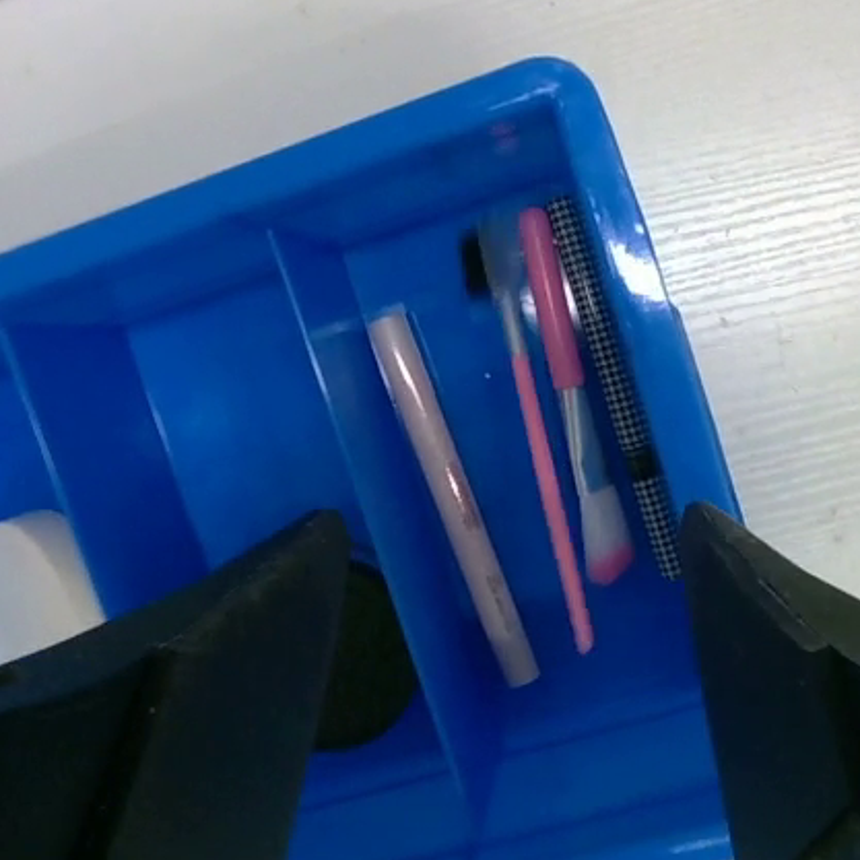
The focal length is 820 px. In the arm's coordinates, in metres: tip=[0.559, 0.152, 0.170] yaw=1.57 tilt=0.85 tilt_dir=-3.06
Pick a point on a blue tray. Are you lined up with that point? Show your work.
Blue tray: pixel (644, 308)
Spot straight below the gripper: (558, 466)
Error right in the image ≈ 0.026 m
Error up in the image ≈ 0.044 m
Image right, in the arm's axes = (cos(yaw), sin(yaw)) = (cos(1.57), sin(1.57)) = (0.001, 1.000)
Image up, in the arm's axes = (-sin(yaw), cos(yaw)) = (-1.000, 0.001)
Move = error right * image right + error up * image up = 0.026 * (0.001, 1.000) + 0.044 * (-1.000, 0.001) = (-0.044, 0.026) m
New position = tip + move = (0.559, 0.152) + (-0.044, 0.026) = (0.515, 0.178) m
Distance to move = sqrt((-0.044)^2 + 0.026^2) = 0.051 m
Lined up (within 0.02 m)? 0.051 >= 0.02, so no
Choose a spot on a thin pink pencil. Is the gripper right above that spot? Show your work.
Thin pink pencil: pixel (541, 473)
Spot straight below the gripper: (558, 466)
Error right in the image ≈ -0.005 m
Error up in the image ≈ -0.002 m
Image right, in the arm's axes = (cos(yaw), sin(yaw)) = (cos(1.57), sin(1.57)) = (0.001, 1.000)
Image up, in the arm's axes = (-sin(yaw), cos(yaw)) = (-1.000, 0.001)
Move = error right * image right + error up * image up = -0.005 * (0.001, 1.000) + (-0.002) * (-1.000, 0.001) = (0.002, -0.005) m
New position = tip + move = (0.559, 0.152) + (0.002, -0.005) = (0.561, 0.147) m
Distance to move = sqrt(0.002^2 + (-0.005)^2) = 0.005 m
Lined up (within 0.02 m)? 0.005 < 0.02, so yes
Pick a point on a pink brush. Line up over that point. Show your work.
Pink brush: pixel (568, 411)
Spot straight below the gripper: (558, 466)
Error right in the image ≈ 0.004 m
Error up in the image ≈ 0.019 m
Image right, in the arm's axes = (cos(yaw), sin(yaw)) = (cos(1.57), sin(1.57)) = (0.001, 1.000)
Image up, in the arm's axes = (-sin(yaw), cos(yaw)) = (-1.000, 0.001)
Move = error right * image right + error up * image up = 0.004 * (0.001, 1.000) + 0.019 * (-1.000, 0.001) = (-0.019, 0.004) m
New position = tip + move = (0.559, 0.152) + (-0.019, 0.004) = (0.540, 0.156) m
Distance to move = sqrt((-0.019)^2 + 0.004^2) = 0.019 m
Lined up to begin with (within 0.02 m)? 0.019 < 0.02, so yes
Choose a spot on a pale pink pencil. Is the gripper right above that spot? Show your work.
Pale pink pencil: pixel (444, 473)
Spot straight below the gripper: (558, 466)
Error right in the image ≈ -0.037 m
Error up in the image ≈ -0.001 m
Image right, in the arm's axes = (cos(yaw), sin(yaw)) = (cos(1.57), sin(1.57)) = (0.001, 1.000)
Image up, in the arm's axes = (-sin(yaw), cos(yaw)) = (-1.000, 0.001)
Move = error right * image right + error up * image up = -0.037 * (0.001, 1.000) + (-0.001) * (-1.000, 0.001) = (0.001, -0.037) m
New position = tip + move = (0.559, 0.152) + (0.001, -0.037) = (0.560, 0.115) m
Distance to move = sqrt(0.001^2 + (-0.037)^2) = 0.037 m
Lined up (within 0.02 m)? 0.037 >= 0.02, so no
